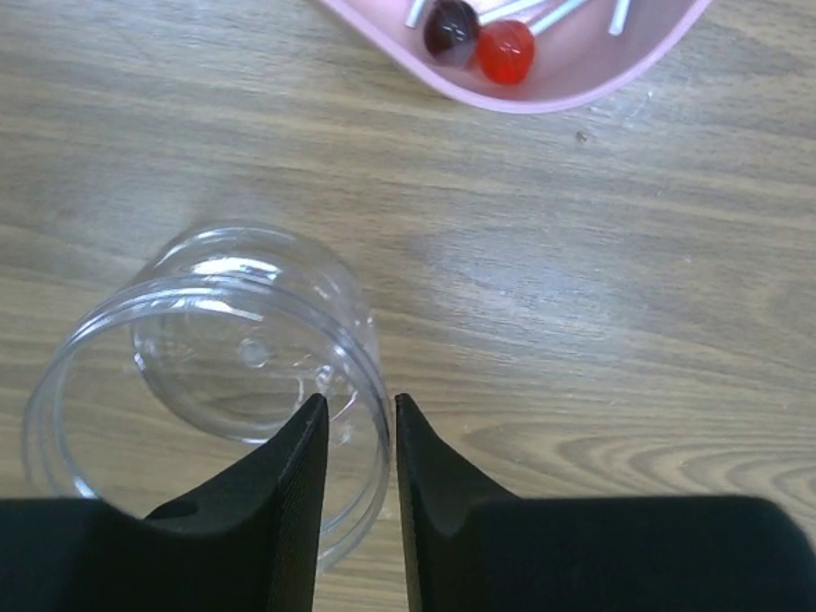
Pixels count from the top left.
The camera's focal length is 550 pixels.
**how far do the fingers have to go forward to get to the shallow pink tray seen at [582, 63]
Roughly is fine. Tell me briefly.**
About 54 millimetres, forward only.

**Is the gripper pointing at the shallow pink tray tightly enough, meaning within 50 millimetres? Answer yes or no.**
No

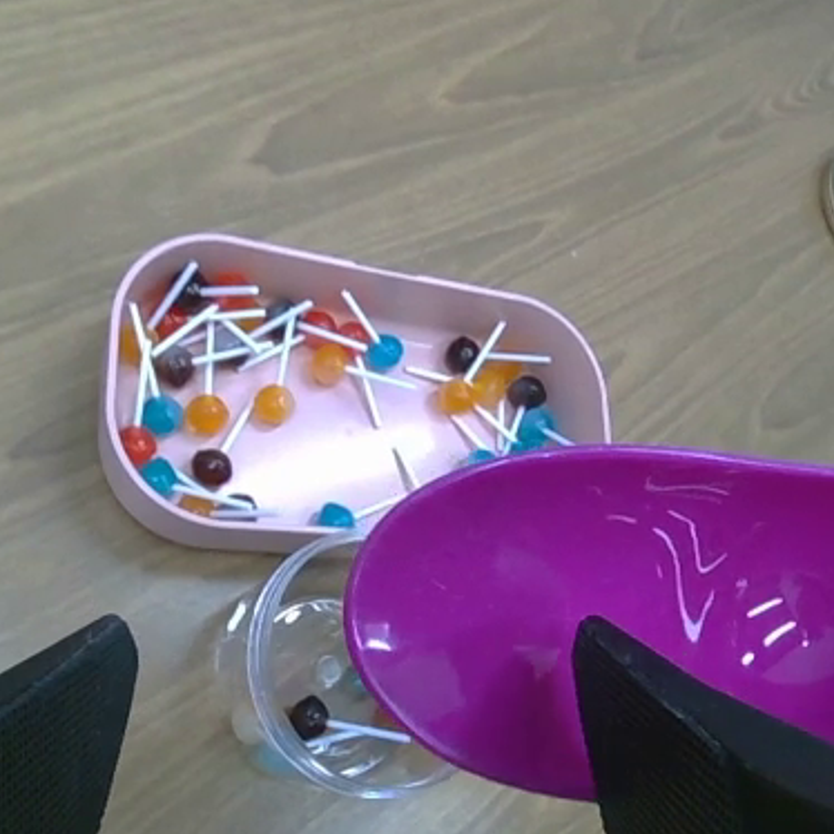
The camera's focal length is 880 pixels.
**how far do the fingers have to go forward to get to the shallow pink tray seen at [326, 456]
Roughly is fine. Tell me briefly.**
About 153 millimetres, forward only.

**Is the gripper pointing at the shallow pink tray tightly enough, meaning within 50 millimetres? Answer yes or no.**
No

